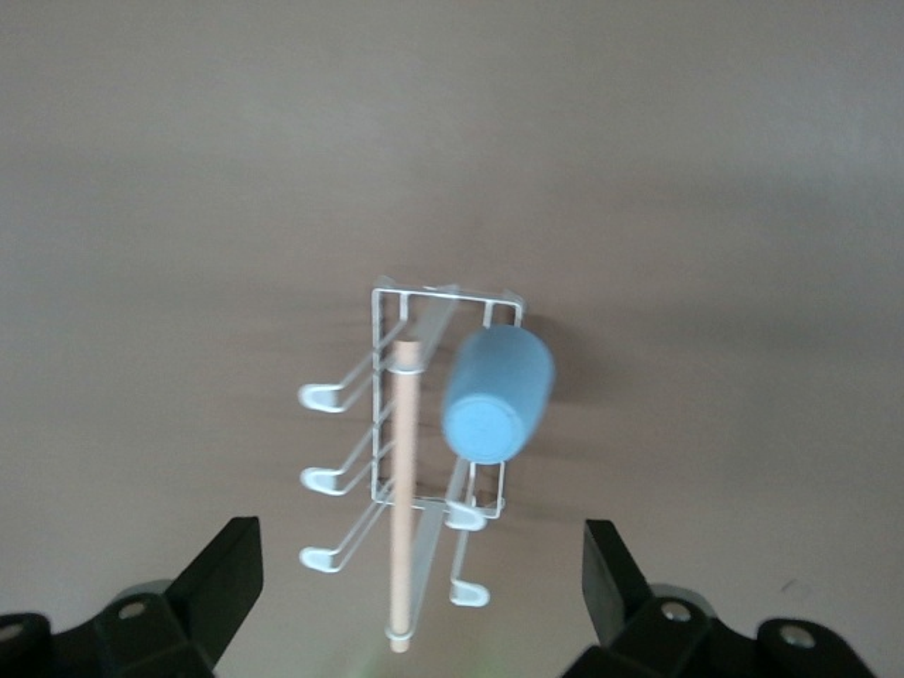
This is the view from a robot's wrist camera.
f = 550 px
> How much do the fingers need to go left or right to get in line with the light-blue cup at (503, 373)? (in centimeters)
4.2 centimeters to the right.
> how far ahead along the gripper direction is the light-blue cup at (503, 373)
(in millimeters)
208 millimeters.
